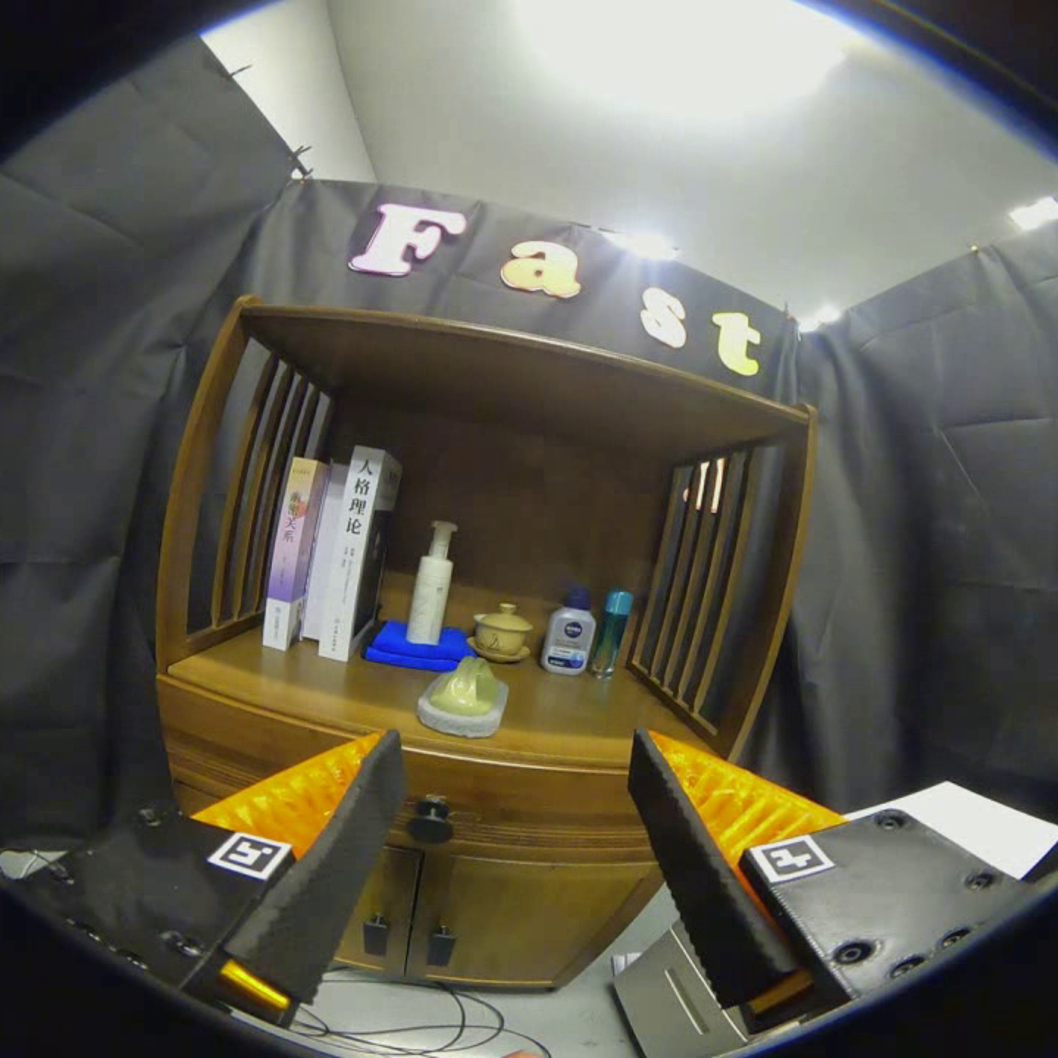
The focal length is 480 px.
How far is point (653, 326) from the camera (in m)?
1.301
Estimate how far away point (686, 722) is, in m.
0.473
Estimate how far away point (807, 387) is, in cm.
130.9
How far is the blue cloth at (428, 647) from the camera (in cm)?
56.6
